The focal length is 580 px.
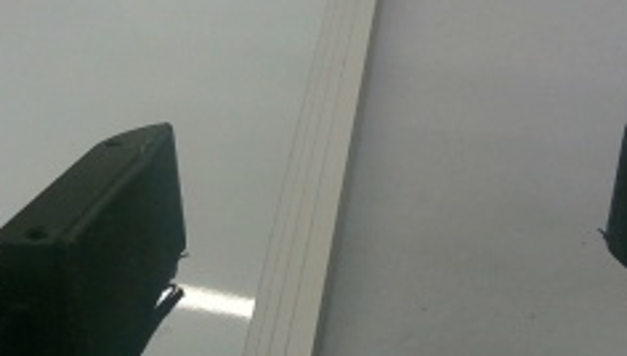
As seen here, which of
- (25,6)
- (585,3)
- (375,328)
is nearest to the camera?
(375,328)

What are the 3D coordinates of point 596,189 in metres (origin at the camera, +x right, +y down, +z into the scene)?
(0.082, 0.004, 0.162)

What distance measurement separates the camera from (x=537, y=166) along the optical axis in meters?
0.168

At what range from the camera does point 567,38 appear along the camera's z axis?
0.191m

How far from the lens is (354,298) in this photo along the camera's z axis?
15.6cm

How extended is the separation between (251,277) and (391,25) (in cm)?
10.2

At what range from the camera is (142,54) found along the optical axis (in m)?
0.208

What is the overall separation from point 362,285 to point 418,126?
0.055 meters

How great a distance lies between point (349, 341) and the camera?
5.90 inches

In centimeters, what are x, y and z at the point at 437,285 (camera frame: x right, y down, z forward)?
(3.3, 2.9, 15.4)

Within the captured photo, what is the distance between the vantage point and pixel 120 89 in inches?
7.91

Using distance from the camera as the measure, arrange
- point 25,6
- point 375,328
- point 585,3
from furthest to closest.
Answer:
point 25,6
point 585,3
point 375,328

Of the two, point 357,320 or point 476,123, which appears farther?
point 476,123

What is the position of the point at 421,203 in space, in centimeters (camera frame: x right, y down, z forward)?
(3.2, 0.7, 16.7)

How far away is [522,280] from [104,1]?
18.0 cm

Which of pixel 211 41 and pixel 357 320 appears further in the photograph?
pixel 211 41

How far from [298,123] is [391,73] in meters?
0.040

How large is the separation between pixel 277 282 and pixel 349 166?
0.041 metres

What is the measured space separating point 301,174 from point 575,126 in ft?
0.283

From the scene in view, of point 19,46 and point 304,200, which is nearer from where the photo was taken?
point 304,200

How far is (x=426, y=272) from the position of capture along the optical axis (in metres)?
0.157

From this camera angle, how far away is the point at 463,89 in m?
0.185

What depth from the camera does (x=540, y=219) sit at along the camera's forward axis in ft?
0.525
